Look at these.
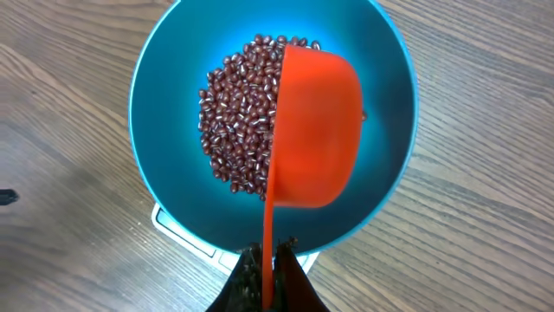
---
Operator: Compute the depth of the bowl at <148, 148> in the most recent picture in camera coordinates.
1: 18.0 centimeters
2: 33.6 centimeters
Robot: 1: 18.0 centimeters
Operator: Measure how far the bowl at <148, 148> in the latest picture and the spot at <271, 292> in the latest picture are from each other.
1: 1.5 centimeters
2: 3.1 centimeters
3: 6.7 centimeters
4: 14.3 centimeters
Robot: 4: 14.3 centimeters
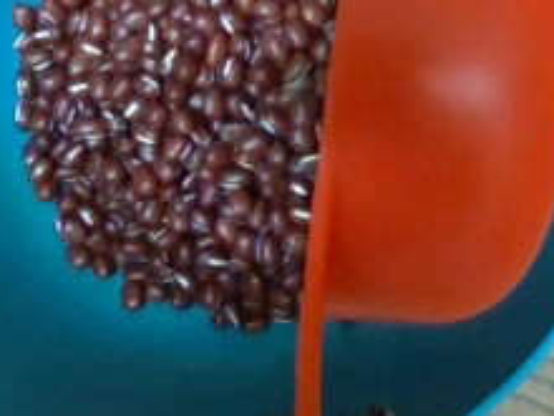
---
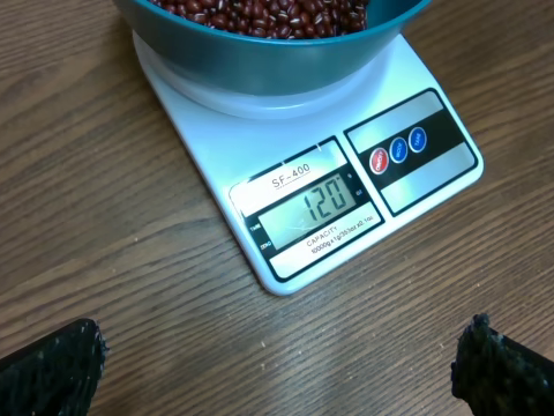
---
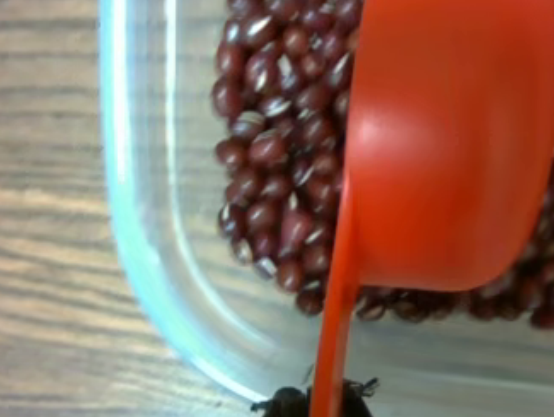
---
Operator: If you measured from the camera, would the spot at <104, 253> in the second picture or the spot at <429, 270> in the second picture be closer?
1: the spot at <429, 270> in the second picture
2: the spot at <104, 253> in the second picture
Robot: 1: the spot at <429, 270> in the second picture
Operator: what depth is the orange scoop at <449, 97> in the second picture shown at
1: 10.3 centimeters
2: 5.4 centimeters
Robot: 1: 10.3 centimeters
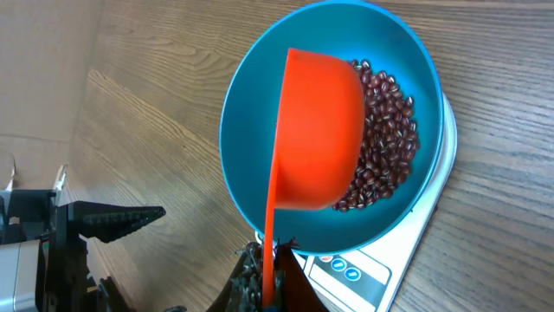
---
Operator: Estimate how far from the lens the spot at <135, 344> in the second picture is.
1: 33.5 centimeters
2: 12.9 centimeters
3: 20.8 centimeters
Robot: 3: 20.8 centimeters
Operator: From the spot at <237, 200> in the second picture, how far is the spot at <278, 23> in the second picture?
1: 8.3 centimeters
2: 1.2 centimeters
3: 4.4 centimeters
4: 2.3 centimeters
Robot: 3: 4.4 centimeters
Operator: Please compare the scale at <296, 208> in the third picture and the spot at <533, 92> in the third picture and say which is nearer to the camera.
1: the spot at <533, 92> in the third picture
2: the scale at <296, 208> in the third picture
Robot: 2: the scale at <296, 208> in the third picture
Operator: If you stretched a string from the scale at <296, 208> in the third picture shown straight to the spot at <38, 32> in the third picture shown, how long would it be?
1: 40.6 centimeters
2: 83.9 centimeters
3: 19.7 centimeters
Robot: 3: 19.7 centimeters
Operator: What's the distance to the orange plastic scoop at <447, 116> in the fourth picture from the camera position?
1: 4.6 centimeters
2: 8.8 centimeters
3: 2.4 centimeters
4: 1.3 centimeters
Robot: 2: 8.8 centimeters
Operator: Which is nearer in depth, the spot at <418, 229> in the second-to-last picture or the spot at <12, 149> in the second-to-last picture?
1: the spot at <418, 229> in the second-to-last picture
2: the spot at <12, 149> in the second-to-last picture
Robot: 1: the spot at <418, 229> in the second-to-last picture
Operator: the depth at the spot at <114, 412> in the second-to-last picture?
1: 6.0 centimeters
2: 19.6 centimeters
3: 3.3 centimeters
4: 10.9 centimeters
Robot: 2: 19.6 centimeters
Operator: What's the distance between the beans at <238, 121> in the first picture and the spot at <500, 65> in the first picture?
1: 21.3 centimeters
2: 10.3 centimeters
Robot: 1: 21.3 centimeters
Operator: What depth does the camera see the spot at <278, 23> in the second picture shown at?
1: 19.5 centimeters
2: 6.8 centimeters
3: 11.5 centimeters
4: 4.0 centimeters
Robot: 1: 19.5 centimeters
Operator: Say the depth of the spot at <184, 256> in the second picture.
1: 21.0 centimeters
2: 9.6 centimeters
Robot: 1: 21.0 centimeters
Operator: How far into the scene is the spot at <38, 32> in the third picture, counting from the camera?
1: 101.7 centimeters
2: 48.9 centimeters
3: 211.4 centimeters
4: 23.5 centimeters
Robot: 4: 23.5 centimeters
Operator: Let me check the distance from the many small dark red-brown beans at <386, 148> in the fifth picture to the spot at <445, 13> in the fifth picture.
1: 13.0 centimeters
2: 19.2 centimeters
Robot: 1: 13.0 centimeters
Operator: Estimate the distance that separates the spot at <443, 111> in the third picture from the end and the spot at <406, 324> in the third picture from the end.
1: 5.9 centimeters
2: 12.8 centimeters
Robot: 2: 12.8 centimeters
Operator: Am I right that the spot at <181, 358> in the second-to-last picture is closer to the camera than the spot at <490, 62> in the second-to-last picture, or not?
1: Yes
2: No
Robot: 2: No
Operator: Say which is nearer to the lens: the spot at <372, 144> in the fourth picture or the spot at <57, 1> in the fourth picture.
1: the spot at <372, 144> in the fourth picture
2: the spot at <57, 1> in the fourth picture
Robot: 1: the spot at <372, 144> in the fourth picture
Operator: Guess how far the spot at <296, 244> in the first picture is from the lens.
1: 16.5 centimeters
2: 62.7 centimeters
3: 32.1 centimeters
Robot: 1: 16.5 centimeters
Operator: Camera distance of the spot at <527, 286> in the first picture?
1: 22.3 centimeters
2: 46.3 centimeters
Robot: 1: 22.3 centimeters
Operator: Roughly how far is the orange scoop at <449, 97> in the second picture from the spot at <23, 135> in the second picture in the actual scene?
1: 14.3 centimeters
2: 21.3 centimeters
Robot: 1: 14.3 centimeters
